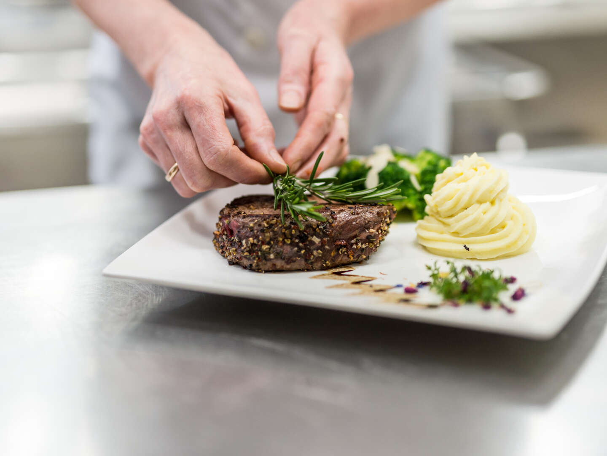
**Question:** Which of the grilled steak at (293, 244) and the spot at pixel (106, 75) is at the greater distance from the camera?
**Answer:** I think the spot at pixel (106, 75).

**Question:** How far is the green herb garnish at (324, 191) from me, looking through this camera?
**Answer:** That's 550mm.

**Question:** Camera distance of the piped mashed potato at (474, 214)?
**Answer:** It's 532mm away.

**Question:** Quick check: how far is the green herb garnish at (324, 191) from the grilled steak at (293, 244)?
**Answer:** Roughly 54mm in a straight line.

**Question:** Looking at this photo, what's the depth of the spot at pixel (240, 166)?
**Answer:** Close to 536mm.

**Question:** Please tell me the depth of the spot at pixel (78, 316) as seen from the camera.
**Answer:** The spot at pixel (78, 316) sits about 496mm away.

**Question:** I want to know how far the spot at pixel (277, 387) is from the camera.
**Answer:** Maybe 426mm.

